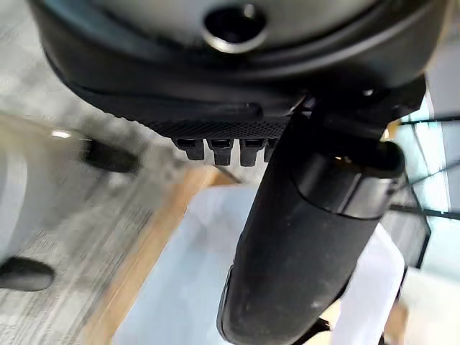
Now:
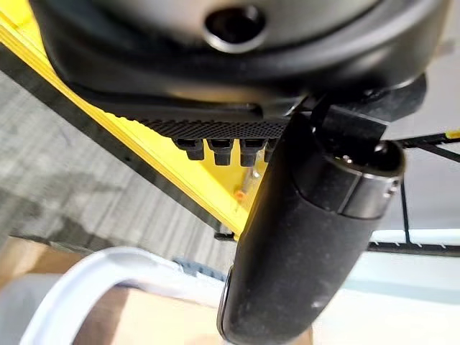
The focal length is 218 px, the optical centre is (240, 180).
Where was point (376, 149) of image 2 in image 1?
on the gripper
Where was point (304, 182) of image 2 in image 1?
on the gripper
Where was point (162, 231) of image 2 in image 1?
hidden
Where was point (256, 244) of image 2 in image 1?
on the gripper
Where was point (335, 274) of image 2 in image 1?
on the gripper
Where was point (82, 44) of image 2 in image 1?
on the gripper
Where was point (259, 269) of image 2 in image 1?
on the gripper
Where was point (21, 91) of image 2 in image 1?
hidden
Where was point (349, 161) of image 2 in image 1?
on the gripper
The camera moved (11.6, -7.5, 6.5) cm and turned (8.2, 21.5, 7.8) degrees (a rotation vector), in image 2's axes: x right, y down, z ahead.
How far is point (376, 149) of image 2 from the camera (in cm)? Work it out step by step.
Match in image 1: it moves with the camera, so can't triangulate
Depth: about 5.9 cm
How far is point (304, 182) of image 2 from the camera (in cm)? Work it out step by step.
Match in image 1: it moves with the camera, so can't triangulate
Depth: about 6.1 cm
